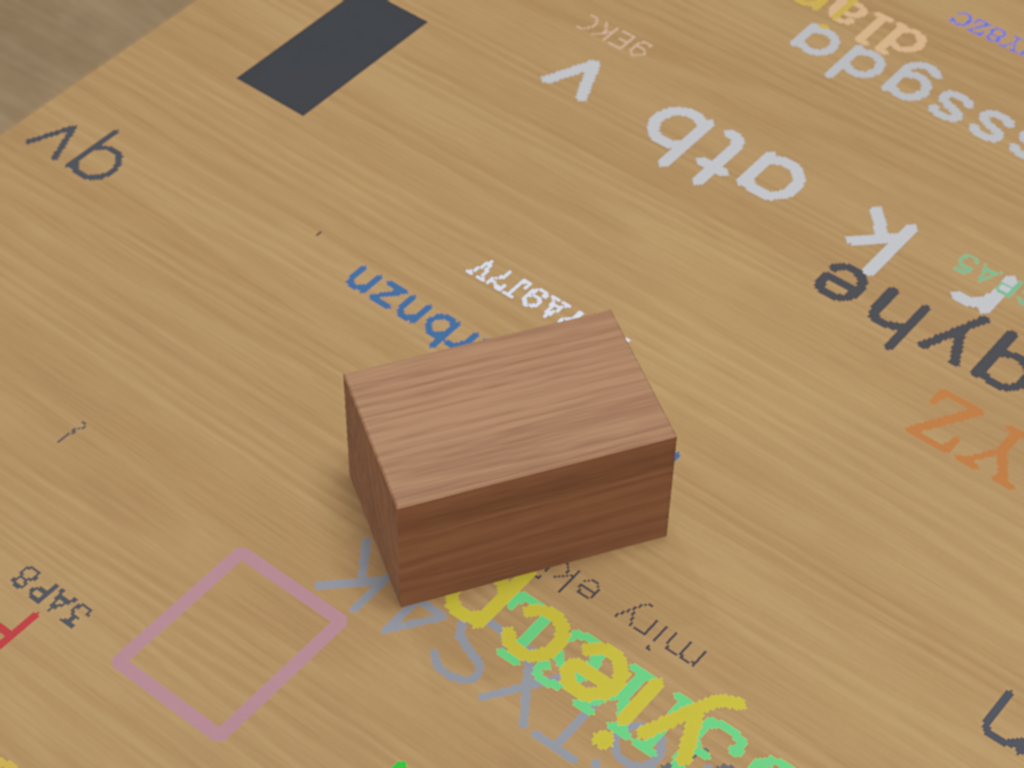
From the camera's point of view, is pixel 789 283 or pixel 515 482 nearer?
pixel 515 482

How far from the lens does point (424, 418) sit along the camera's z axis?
1.273 feet

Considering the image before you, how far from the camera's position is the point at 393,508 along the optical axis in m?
0.378

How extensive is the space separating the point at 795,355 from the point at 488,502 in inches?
3.37

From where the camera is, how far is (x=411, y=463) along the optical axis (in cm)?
38.1

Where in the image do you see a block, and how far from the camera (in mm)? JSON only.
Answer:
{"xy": [508, 456], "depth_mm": 382}

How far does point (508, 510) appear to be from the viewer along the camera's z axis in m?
0.385

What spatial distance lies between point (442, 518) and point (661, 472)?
0.132 feet

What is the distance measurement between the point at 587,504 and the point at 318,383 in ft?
0.221

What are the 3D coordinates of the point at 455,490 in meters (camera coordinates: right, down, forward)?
(-0.010, 0.018, 0.377)

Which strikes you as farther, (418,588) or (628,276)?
(628,276)

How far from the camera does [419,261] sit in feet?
1.490

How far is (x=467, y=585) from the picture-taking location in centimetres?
39.7

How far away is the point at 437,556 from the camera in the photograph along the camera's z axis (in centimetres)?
38.8

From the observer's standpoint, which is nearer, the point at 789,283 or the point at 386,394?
the point at 386,394

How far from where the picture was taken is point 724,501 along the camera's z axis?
1.355 feet

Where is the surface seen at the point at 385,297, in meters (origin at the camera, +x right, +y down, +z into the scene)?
(-0.025, -0.017, 0.447)

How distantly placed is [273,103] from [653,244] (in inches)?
3.59
